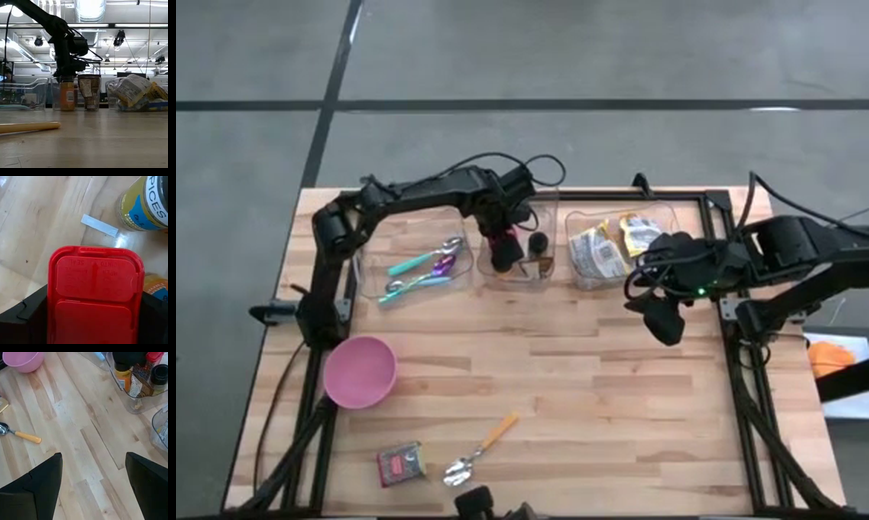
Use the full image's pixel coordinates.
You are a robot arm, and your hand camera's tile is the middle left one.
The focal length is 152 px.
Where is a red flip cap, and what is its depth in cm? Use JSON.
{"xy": [95, 292], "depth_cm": 7.2}
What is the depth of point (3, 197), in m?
0.154
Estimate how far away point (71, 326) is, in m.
0.076
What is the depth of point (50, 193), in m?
0.151
